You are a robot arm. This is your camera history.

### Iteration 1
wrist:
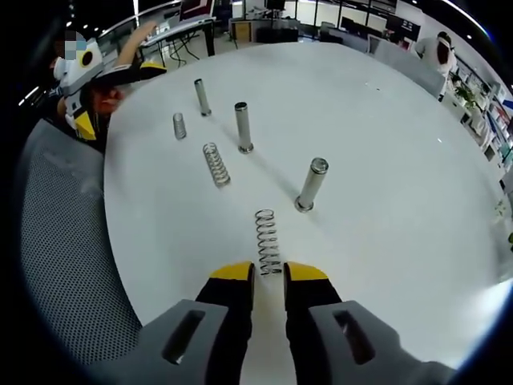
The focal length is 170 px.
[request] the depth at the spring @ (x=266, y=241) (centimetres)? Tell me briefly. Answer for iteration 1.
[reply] 13.3 cm from the camera.

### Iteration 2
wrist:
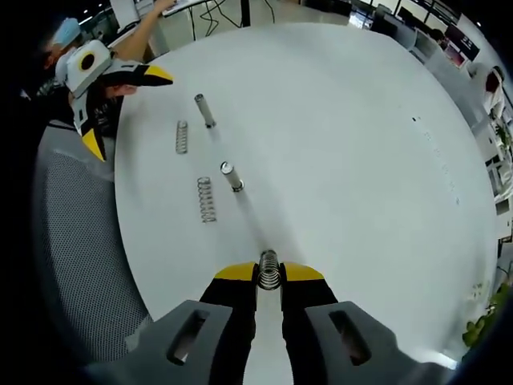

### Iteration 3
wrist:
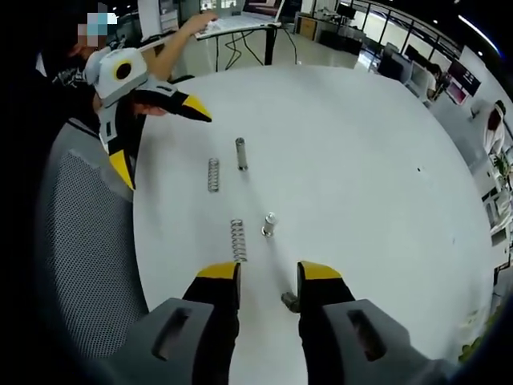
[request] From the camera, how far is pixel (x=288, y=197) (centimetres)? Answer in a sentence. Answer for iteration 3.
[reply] Its depth is about 23.5 cm.
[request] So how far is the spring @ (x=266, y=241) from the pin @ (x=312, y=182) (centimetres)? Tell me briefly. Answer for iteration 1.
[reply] Around 5.9 cm, point to point.

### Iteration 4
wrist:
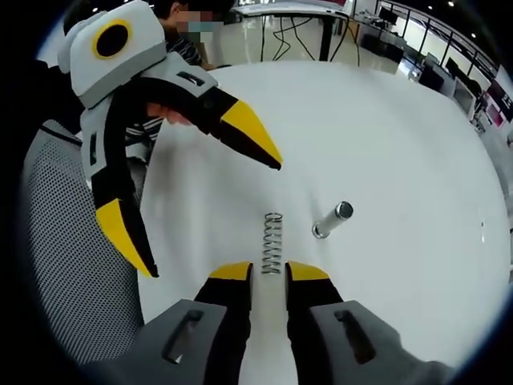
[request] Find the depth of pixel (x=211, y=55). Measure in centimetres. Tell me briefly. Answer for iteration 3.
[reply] 181.6 cm.

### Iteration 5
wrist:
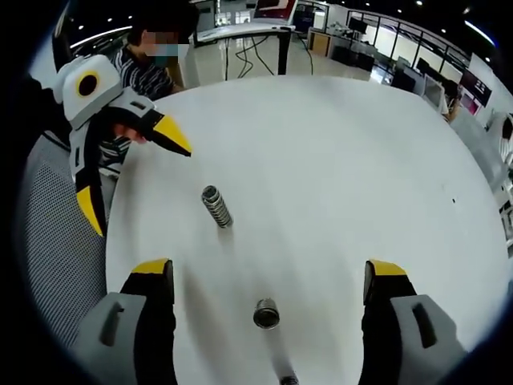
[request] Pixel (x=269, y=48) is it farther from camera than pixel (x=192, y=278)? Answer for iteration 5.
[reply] Yes
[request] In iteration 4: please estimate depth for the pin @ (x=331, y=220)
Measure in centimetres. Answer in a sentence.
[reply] Its depth is about 10.9 cm.
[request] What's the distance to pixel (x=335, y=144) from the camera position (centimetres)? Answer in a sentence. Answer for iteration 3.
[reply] I'd estimate 29.1 cm.
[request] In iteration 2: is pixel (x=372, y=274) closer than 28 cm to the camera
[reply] Yes
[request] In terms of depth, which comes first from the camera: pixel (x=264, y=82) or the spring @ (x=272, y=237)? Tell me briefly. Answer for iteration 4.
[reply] The spring @ (x=272, y=237), by the look of it.
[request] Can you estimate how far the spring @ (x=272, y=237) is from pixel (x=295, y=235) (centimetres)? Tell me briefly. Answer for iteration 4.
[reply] About 2.1 cm apart.
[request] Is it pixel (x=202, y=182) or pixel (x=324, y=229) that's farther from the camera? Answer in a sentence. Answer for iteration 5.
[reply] The more distant is pixel (x=202, y=182).
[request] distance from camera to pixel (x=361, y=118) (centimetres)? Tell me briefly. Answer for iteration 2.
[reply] 22.9 cm from the camera.
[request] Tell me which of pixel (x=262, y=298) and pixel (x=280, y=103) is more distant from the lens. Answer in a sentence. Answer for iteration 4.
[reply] Pixel (x=280, y=103) sits farther back.
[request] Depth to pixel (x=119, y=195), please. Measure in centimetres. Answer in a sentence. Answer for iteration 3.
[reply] Pixel (x=119, y=195) sits about 20.9 cm away.
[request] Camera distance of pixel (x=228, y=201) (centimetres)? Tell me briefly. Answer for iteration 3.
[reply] Maybe 22.9 cm.
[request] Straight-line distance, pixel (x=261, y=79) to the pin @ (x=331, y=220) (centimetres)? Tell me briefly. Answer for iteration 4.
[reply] ~28.0 cm
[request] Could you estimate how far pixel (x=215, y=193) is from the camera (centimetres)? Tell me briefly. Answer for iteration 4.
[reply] About 16.5 cm.
